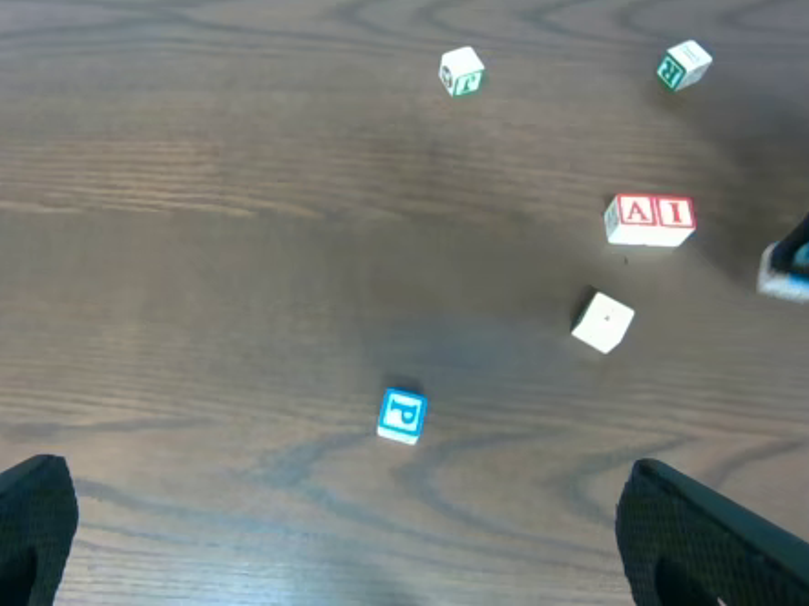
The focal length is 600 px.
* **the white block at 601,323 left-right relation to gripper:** right
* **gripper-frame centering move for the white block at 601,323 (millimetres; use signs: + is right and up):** [195, -153]
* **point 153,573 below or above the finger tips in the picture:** below
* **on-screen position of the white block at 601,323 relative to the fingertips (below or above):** above
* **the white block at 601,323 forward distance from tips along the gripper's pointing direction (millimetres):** 312
